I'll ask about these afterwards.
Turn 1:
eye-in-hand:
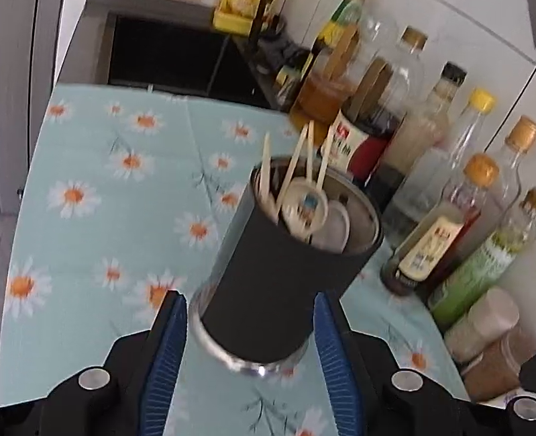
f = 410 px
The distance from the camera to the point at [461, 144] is 470 mm.
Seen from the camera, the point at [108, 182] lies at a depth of 462 mm.
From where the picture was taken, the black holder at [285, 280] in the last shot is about 279 mm away.
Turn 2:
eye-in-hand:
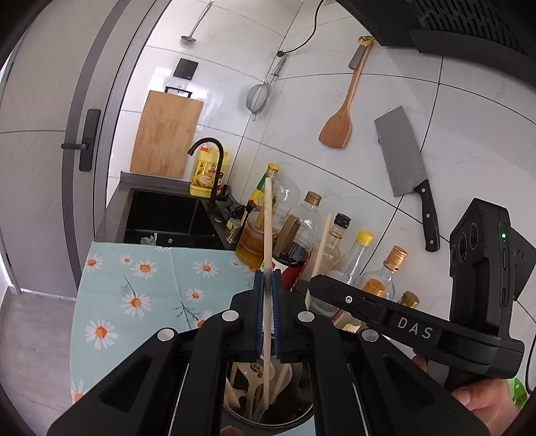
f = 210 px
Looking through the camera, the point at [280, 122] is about 687 mm away.
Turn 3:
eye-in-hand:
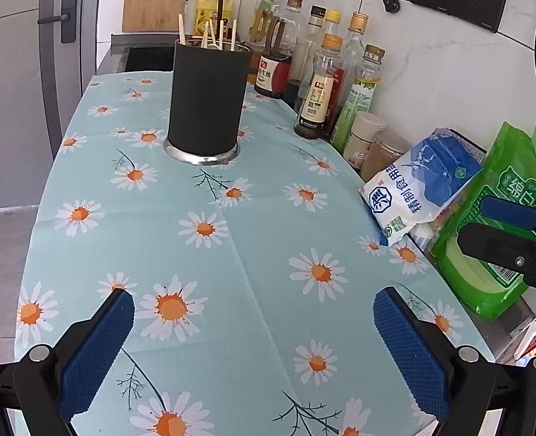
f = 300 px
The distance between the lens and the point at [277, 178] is 426 mm.
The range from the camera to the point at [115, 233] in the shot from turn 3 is 287 mm.
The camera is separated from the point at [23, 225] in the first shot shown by 372 mm.
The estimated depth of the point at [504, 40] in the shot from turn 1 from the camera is 447 mm.
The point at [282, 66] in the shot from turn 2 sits 712 mm from the camera.
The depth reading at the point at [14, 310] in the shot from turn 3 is 902 mm.
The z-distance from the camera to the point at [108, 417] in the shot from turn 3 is 158 mm.
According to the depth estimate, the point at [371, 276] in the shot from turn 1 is 505 mm from the camera.
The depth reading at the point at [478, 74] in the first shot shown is 494 mm.
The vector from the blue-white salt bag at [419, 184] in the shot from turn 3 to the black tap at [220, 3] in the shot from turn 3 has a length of 979 mm.
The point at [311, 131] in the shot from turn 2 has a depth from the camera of 555 mm.
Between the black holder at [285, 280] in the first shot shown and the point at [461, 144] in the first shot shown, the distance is 327 mm.
